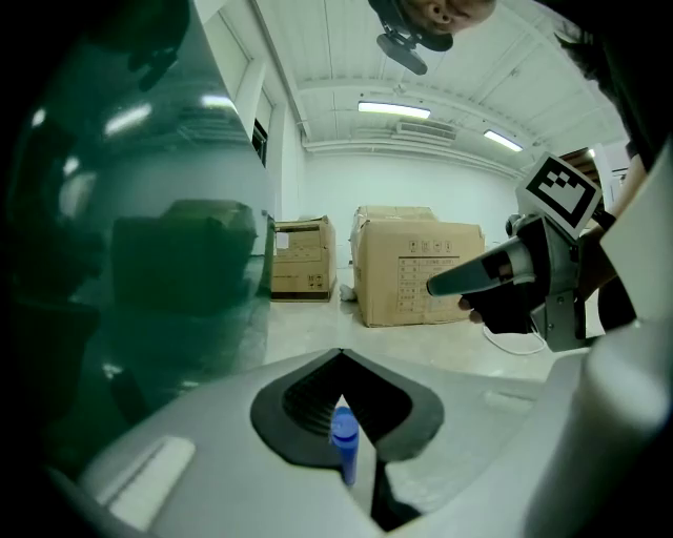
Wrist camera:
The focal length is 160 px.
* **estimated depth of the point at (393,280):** 59.8 centimetres
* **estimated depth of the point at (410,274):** 58.7 centimetres
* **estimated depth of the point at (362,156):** 289.3 centimetres
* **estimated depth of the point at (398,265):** 58.7 centimetres
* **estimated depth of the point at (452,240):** 55.0 centimetres
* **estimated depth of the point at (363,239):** 61.4 centimetres
